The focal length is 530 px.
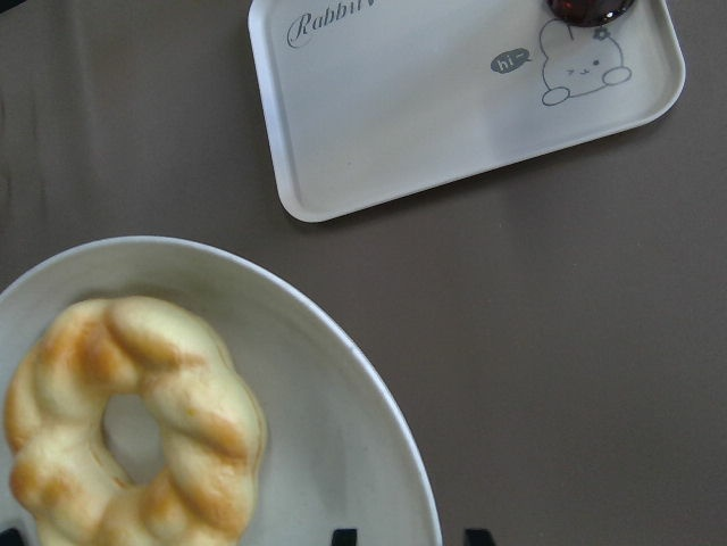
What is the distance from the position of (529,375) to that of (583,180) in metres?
0.143

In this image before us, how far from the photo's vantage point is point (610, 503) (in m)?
0.350

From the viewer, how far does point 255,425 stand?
174 mm

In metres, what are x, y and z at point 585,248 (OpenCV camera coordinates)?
(0.154, -0.016, 0.366)

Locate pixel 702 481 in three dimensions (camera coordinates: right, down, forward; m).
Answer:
(0.215, 0.134, 0.333)

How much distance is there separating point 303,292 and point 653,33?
0.318 metres

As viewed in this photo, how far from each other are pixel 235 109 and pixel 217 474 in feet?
1.252

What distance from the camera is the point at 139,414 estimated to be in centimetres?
19.6

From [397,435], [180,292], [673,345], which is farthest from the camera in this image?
[673,345]

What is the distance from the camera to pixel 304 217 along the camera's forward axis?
0.434m

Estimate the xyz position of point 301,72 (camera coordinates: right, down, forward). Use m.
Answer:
(-0.055, -0.172, 0.454)

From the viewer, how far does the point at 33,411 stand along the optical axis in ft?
0.625

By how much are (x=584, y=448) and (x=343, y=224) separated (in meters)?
0.242

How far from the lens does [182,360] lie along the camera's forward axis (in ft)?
0.567

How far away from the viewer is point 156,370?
17.5cm

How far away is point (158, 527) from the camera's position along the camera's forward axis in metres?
0.169

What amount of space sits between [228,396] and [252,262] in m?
0.297

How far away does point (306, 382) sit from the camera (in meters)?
0.172

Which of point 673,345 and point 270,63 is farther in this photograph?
point 270,63

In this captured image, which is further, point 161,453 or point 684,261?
point 684,261

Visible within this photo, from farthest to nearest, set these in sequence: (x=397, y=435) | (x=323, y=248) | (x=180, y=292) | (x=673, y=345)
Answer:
(x=323, y=248) → (x=673, y=345) → (x=180, y=292) → (x=397, y=435)

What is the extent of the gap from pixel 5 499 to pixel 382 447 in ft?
0.528
